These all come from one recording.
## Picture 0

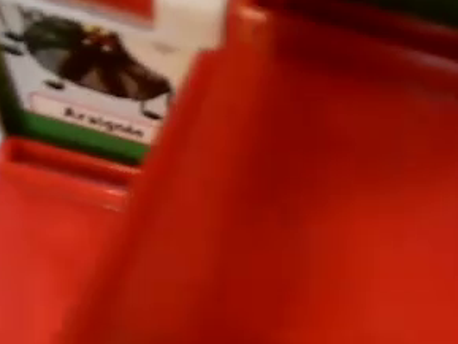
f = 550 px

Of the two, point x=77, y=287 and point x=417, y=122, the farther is point x=77, y=287.
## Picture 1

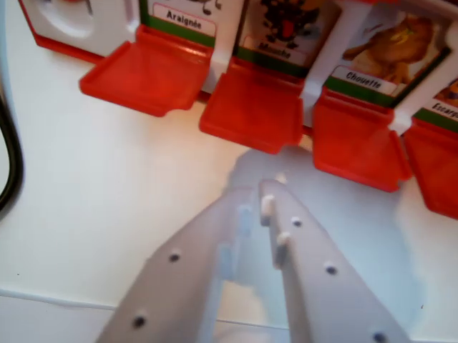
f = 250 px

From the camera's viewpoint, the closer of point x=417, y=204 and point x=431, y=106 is point x=431, y=106.
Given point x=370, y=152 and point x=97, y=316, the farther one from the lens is point x=97, y=316.
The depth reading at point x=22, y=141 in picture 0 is 0.084 m.
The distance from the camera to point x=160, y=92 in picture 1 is 0.068 m.
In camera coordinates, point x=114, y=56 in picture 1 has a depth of 0.072 m.
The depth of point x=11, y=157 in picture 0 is 0.084 m.
